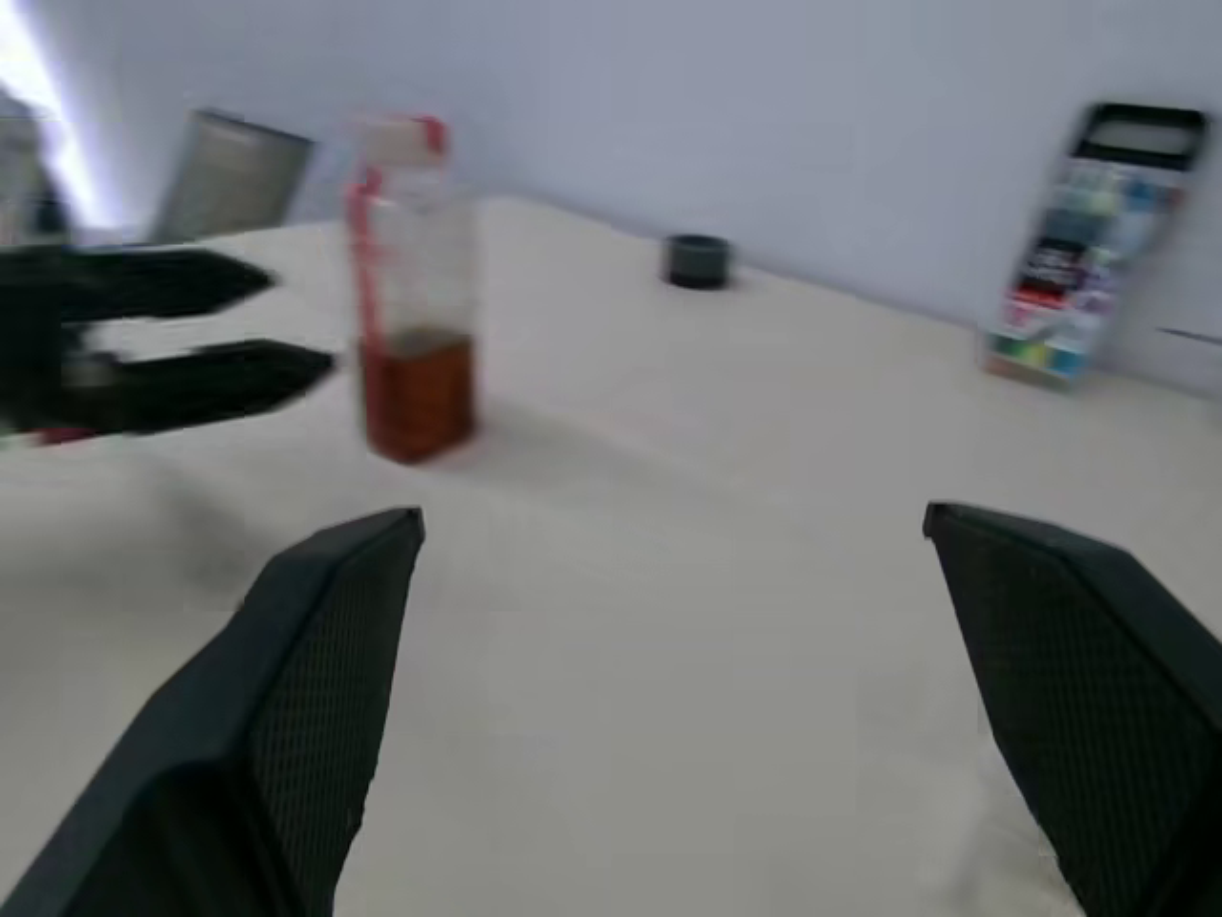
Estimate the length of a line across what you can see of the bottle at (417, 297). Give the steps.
Real size ~ 17.0 cm
Opposite edges: (405, 118), (428, 457)
Size in the image = sqrt((428 - 405)**2 + (457 - 118)**2) = 340 px
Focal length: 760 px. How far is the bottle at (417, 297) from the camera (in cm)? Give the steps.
Distance = focal length * real size / size in the image = 760 * 17.0 / 340 = 38.0 cm
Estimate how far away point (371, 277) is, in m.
0.36
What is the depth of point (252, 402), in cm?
31.0
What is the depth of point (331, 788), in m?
0.07
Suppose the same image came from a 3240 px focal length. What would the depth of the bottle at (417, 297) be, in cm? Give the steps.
Distance = focal length * real size / size in the image = 3240 * 17.0 / 340 = 162.0 cm
